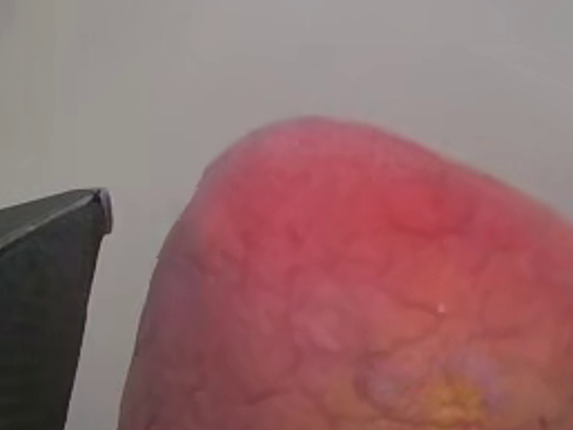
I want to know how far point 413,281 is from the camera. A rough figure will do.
approximately 88 millimetres
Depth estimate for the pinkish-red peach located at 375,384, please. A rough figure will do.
approximately 84 millimetres
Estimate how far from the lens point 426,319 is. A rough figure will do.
approximately 86 millimetres
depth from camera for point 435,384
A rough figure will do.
approximately 84 millimetres
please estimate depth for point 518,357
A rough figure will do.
approximately 87 millimetres
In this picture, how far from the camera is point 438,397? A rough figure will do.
approximately 84 millimetres
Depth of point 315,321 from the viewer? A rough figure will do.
approximately 87 millimetres
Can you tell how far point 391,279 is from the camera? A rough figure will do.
approximately 88 millimetres
